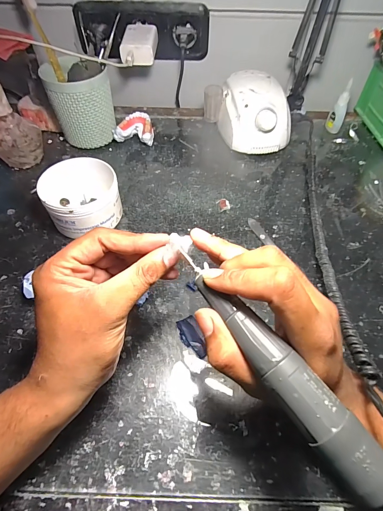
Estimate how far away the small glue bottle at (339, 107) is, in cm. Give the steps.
Opposite edges: (352, 77), (331, 134)
Physical span ≈ 10.2 cm
Span in pixels = √((352 - 331)² + (134 - 77)²) = 61 px
Focal length ≈ 290 px
Depth = focal length × physical span / span in pixels = 290 × 10.2 / 61 = 48.5 cm
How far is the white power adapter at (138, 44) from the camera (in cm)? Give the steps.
Opposite edges: (139, 22), (139, 66)
Physical span ≈ 7.1 cm
Span in pixels = 66 - 22 = 44 px
Depth = focal length × physical span / span in pixels = 290 × 7.1 / 44 = 46.8 cm
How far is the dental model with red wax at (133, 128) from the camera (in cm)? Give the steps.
Opposite edges: (113, 133), (154, 133)
Physical span ≈ 7.0 cm
Span in pixels = 154 - 113 = 41 px
Depth = focal length × physical span / span in pixels = 290 × 7.0 / 41 = 49.5 cm
